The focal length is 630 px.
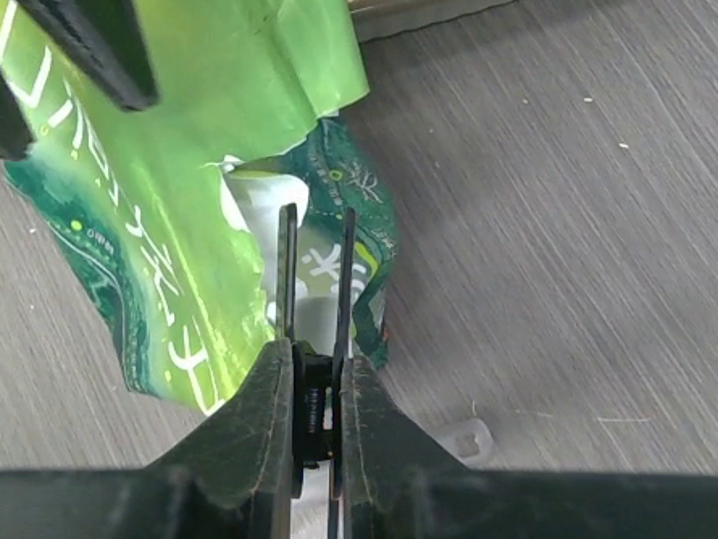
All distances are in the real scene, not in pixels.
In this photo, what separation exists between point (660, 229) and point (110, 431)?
34.5 cm

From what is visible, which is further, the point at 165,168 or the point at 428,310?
the point at 428,310

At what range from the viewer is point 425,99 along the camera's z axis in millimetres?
390

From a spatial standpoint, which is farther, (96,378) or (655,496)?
(96,378)

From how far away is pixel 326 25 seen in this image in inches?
7.34

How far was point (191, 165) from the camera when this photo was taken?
0.19 m

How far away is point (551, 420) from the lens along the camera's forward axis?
35.5 cm

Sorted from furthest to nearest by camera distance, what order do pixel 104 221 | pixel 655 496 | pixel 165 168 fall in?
1. pixel 104 221
2. pixel 165 168
3. pixel 655 496

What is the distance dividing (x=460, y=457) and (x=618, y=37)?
0.26 meters

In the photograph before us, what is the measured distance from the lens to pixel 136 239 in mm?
219

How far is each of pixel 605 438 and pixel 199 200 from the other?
0.27 metres

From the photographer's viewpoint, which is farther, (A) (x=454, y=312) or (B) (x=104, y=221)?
(A) (x=454, y=312)

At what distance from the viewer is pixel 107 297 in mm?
286

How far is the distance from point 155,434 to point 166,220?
0.719ft

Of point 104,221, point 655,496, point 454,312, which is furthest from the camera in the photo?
point 454,312

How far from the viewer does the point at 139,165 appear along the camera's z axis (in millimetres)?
195

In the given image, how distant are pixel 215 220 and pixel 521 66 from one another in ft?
0.86

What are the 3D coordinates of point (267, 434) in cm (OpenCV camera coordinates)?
(-1.4, 2.5, 9.3)

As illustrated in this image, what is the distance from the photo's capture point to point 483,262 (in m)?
0.37

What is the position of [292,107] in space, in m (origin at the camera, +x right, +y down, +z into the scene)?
(-0.020, -0.049, 0.193)

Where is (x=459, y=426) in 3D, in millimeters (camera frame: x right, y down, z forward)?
(55, 86, 347)

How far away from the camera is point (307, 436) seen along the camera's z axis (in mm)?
127

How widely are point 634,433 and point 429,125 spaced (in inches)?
8.33
